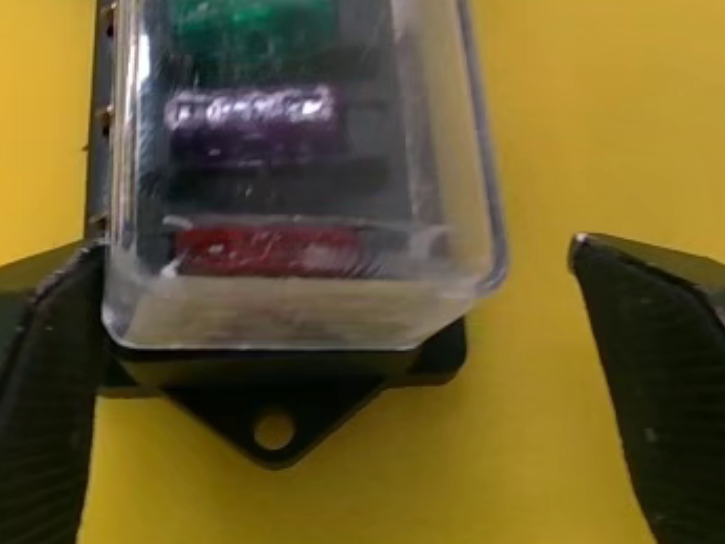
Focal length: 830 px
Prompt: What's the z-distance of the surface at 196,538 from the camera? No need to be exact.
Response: Close to 10 centimetres.

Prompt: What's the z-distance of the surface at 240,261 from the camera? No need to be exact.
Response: Close to 8 centimetres.

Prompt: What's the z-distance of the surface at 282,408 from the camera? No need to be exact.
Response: Close to 10 centimetres.

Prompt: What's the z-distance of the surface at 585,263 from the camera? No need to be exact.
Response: Close to 10 centimetres.

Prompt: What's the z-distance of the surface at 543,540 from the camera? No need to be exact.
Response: Close to 10 centimetres.

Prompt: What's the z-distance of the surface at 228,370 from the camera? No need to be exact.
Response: Close to 10 centimetres.

